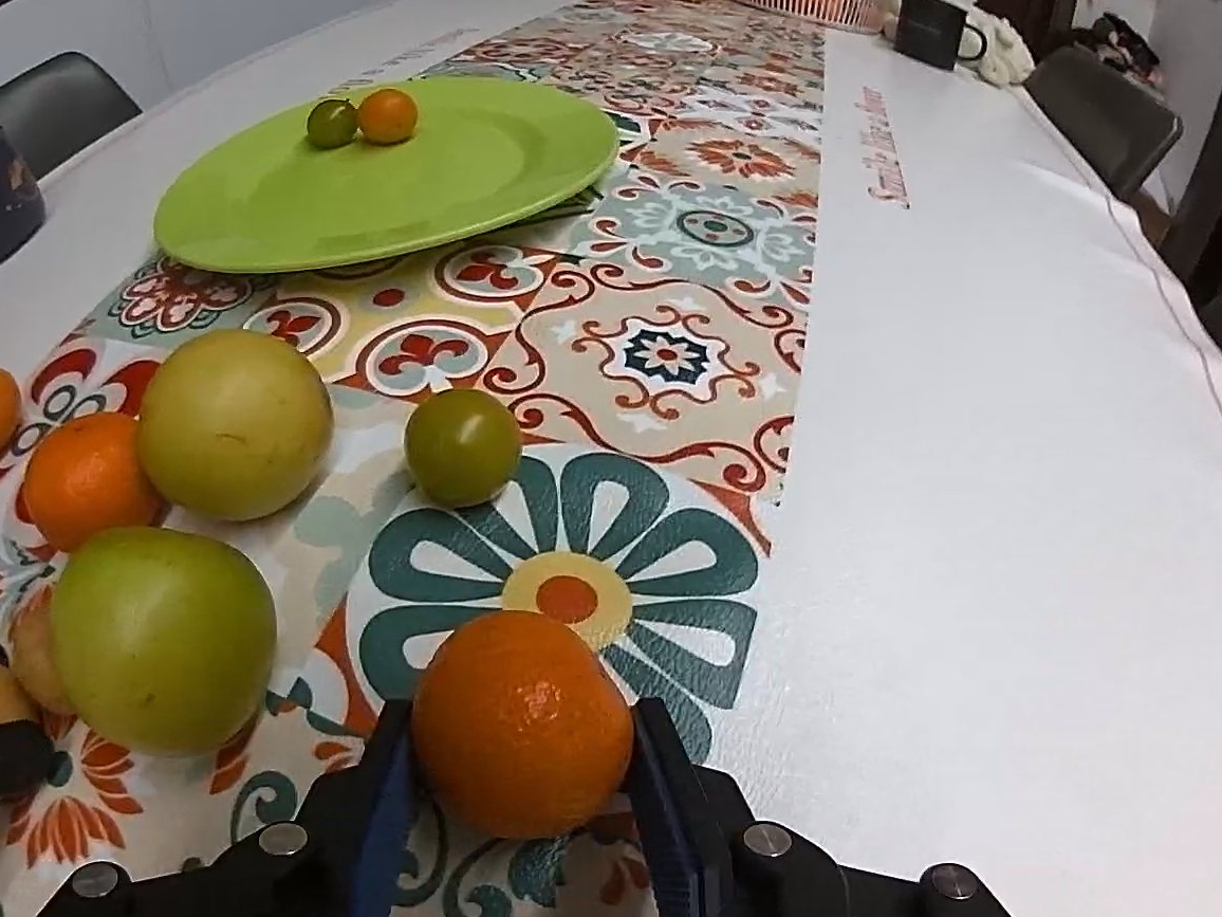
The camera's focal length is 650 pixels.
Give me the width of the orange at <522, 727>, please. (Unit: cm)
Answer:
3.6 cm
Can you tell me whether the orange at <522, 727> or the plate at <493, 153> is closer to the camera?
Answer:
the orange
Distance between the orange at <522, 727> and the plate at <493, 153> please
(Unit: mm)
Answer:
276 mm
